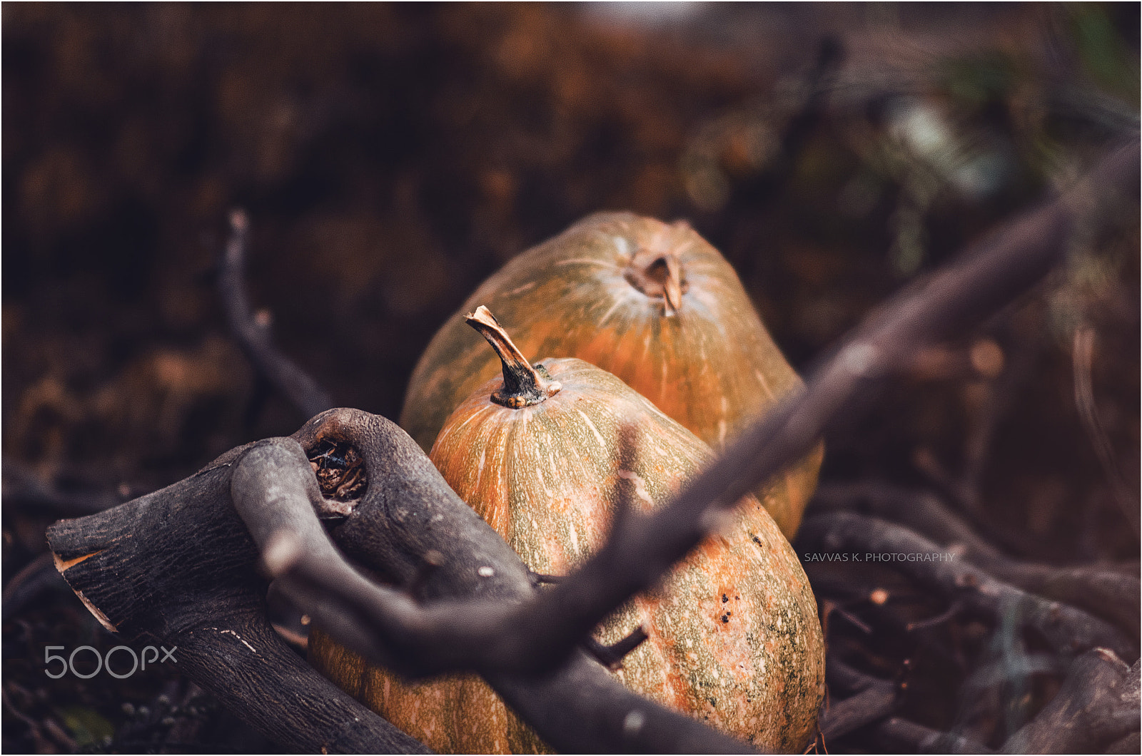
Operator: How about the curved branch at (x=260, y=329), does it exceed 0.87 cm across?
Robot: Yes
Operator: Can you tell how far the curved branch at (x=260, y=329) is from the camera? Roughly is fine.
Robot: 61 cm
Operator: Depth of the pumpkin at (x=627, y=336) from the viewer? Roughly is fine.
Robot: 46 cm
